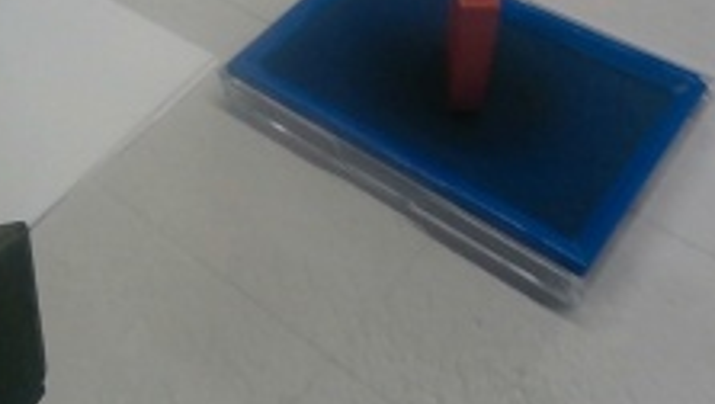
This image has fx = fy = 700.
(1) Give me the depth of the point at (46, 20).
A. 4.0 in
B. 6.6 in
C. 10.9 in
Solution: C
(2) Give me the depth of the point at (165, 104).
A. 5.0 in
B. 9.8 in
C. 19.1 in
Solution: B
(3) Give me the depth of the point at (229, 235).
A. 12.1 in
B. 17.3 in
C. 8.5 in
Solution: C
